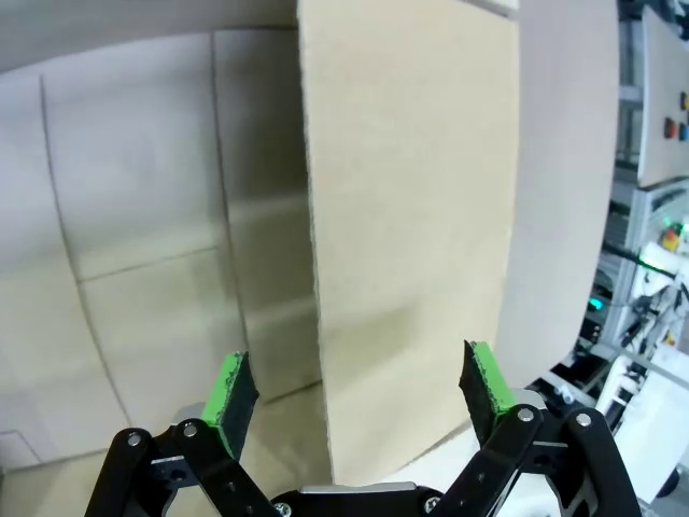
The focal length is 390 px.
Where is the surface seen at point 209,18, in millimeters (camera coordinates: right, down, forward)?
(-71, -129, 168)

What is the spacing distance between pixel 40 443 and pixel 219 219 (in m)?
0.20

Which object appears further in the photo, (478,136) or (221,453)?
(478,136)

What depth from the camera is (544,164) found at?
36.9 centimetres

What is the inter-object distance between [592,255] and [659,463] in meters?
1.35

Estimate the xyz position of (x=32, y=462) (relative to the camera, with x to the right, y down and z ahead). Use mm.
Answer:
(-220, 138, 188)

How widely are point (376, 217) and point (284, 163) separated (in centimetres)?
10.2

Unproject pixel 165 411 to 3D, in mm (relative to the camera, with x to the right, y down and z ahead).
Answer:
(-122, 98, 236)

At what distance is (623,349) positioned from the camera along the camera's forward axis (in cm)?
119.7

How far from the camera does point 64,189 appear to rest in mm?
163

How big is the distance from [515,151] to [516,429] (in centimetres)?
14.0

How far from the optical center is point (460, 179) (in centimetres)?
16.1

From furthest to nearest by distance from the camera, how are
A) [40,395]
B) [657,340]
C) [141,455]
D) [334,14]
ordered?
[657,340] → [40,395] → [334,14] → [141,455]

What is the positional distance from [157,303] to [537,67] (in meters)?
0.38

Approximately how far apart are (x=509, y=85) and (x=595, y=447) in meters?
0.16

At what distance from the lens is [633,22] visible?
1237 mm

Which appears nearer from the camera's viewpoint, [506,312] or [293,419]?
[293,419]

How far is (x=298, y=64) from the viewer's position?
0.20m

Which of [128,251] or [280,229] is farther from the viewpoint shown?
[280,229]

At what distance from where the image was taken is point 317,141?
0.12 meters

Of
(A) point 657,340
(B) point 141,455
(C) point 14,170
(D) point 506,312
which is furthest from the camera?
(A) point 657,340

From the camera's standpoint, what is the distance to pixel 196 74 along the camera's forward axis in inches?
7.10

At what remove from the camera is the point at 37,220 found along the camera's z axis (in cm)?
15.9
